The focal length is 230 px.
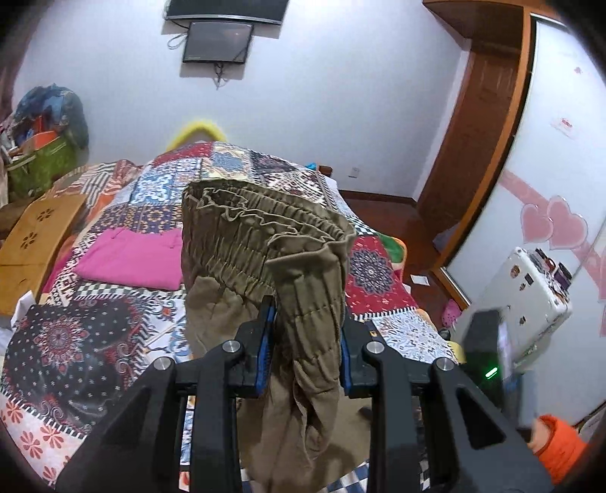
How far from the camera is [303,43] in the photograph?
3.531 ft

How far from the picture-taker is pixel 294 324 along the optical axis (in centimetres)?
8.4

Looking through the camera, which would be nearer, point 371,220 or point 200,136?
point 200,136

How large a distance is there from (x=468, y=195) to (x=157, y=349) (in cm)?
219.4

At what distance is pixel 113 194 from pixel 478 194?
5.834ft

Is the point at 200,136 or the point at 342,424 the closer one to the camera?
the point at 342,424

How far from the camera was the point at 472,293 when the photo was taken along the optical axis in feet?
3.666

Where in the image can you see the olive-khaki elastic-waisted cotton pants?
[265, 243]

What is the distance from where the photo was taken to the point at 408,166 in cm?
202.7

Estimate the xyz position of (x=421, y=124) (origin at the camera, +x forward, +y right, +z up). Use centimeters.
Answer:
(173.8, 107.4, 109.8)

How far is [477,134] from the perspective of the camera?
56.44 inches

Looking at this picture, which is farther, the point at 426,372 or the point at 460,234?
the point at 460,234

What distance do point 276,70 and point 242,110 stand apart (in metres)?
0.342

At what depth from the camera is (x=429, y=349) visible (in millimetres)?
322

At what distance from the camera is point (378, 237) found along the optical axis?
55.9 centimetres

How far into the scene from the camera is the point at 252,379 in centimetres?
6.6

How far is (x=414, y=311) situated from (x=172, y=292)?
45.6 centimetres

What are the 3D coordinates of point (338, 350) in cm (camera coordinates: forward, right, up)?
(8.4, 1.4, -4.2)
